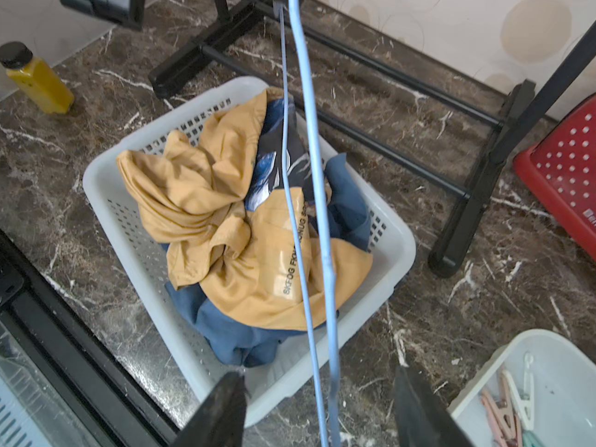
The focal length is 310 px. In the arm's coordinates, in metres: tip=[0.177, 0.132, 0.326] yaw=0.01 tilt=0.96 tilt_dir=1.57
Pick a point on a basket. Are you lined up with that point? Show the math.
Basket: at (97, 187)
Going straight down, the gripper lands at: (317, 389)
Error right in the image ≈ -0.266 m
Error up in the image ≈ 0.195 m
Image right, in the arm's axes = (cos(yaw), sin(yaw)) = (cos(0.01), sin(0.01)) = (1.000, 0.010)
Image up, in the arm's axes = (-sin(yaw), cos(yaw)) = (-0.010, 1.000)
Move = error right * image right + error up * image up = -0.266 * (1.000, 0.010) + 0.195 * (-0.010, 1.000) = (-0.268, 0.192) m
Target = tip + move = (0.177, 0.132) + (-0.268, 0.192) = (-0.091, 0.324) m
Distance to move = sqrt((-0.268)^2 + 0.192^2) = 0.330 m
Lined up (within 0.02 m)? 0.330 >= 0.02, so no
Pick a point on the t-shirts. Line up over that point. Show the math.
T-shirts: at (213, 201)
Going straight down, the gripper lands at: (317, 389)
Error right in the image ≈ -0.105 m
Error up in the image ≈ 0.149 m
Image right, in the arm's axes = (cos(yaw), sin(yaw)) = (cos(0.01), sin(0.01)) = (1.000, 0.010)
Image up, in the arm's axes = (-sin(yaw), cos(yaw)) = (-0.010, 1.000)
Move = error right * image right + error up * image up = -0.105 * (1.000, 0.010) + 0.149 * (-0.010, 1.000) = (-0.106, 0.148) m
Target = tip + move = (0.177, 0.132) + (-0.106, 0.148) = (0.071, 0.280) m
Distance to move = sqrt((-0.106)^2 + 0.148^2) = 0.182 m
Lined up before moving (within 0.02 m)? 0.182 >= 0.02, so no
